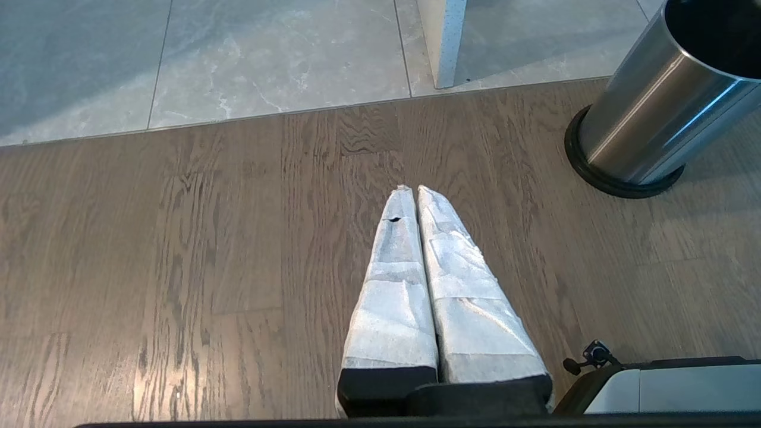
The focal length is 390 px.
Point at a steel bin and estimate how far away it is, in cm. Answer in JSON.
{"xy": [654, 113], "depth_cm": 58.7}
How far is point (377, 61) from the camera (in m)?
0.938
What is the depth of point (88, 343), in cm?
68.9
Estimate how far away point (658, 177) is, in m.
0.722
